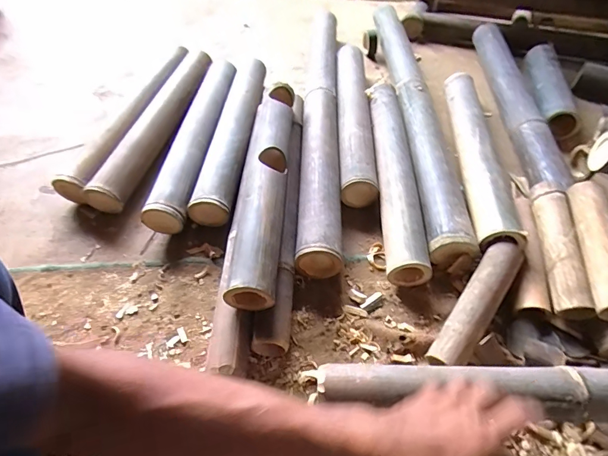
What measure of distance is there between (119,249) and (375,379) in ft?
1.709

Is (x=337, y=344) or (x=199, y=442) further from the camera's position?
(x=337, y=344)

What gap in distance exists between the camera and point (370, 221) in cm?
75.2

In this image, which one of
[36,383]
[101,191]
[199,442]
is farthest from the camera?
[101,191]

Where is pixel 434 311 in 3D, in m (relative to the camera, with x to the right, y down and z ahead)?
(0.217, 0.139, 0.631)

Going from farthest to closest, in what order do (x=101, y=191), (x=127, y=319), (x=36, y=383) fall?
1. (x=101, y=191)
2. (x=127, y=319)
3. (x=36, y=383)

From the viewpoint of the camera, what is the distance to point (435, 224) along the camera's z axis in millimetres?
665

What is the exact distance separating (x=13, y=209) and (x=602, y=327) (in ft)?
3.594

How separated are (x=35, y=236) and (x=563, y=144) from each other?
1.147 metres

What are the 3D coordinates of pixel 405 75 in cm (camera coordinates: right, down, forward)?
(25.2, -37.8, 94.4)

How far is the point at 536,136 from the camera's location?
31.02 inches

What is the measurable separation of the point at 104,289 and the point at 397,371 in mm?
510

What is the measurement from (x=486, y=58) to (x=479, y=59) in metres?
0.023

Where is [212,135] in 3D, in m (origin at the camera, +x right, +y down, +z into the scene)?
(-0.201, -0.204, 0.835)

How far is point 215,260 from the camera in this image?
69.7 cm

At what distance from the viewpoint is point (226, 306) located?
58.3 centimetres

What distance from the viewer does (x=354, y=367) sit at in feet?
1.676

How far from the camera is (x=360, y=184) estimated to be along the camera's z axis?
29.02 inches

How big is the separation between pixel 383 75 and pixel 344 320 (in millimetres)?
781

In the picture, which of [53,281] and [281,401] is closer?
[281,401]

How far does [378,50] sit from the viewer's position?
1114 millimetres

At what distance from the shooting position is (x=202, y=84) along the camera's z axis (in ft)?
3.143

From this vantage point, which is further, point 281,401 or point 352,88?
point 352,88
